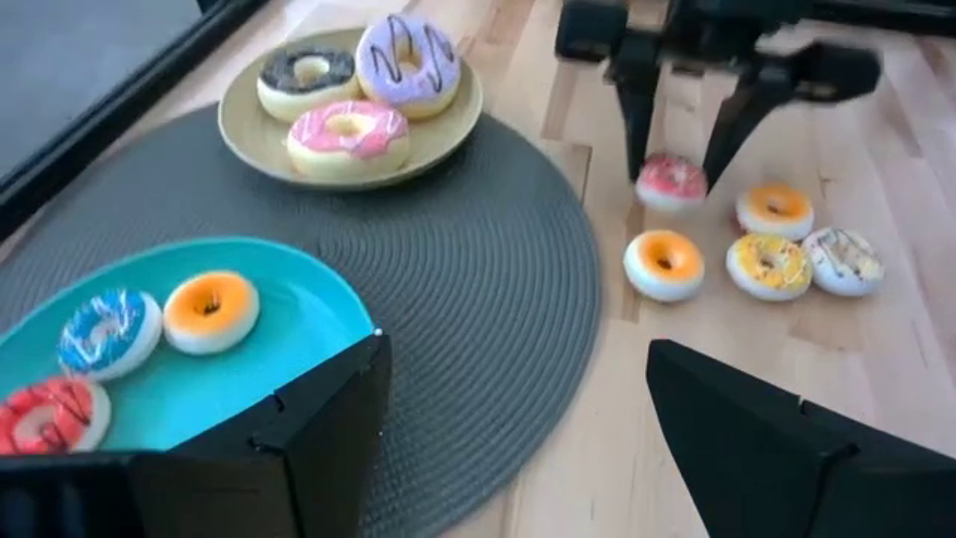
(1) Set the gripper width for the tiny orange donut at (662, 254): how wide is it?
Solution: 47 mm
(2) Which is closest to the camera between the tiny orange donut at (662, 254) and the teal plate at (184, 393)?
Solution: the teal plate
(3) Now find how far the teal plate at (184, 393) is from the beige plate at (254, 133).
Solution: 203 mm
